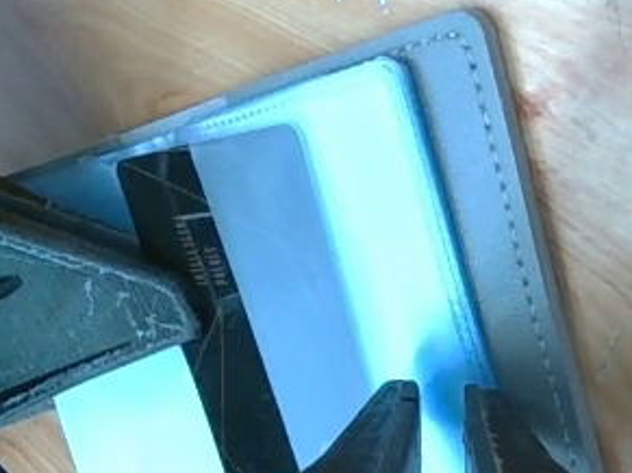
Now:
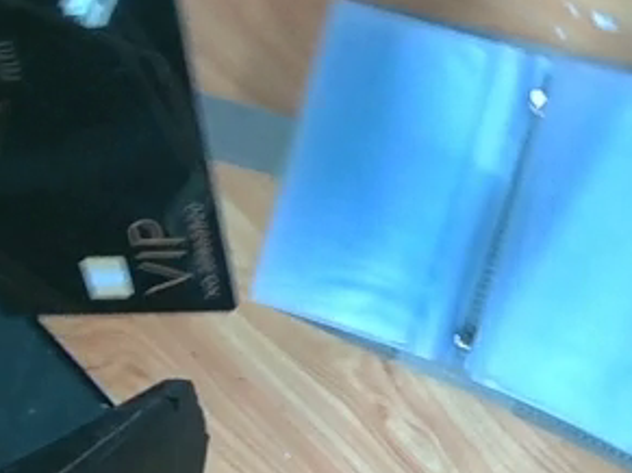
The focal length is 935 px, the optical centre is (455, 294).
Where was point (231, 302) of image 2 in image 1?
moved
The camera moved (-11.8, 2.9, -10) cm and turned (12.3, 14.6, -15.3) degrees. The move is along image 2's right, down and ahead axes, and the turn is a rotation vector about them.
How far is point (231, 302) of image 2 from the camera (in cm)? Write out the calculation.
Match in image 1: it moved, so can't triangulate
Estimated depth ≈ 20.2 cm
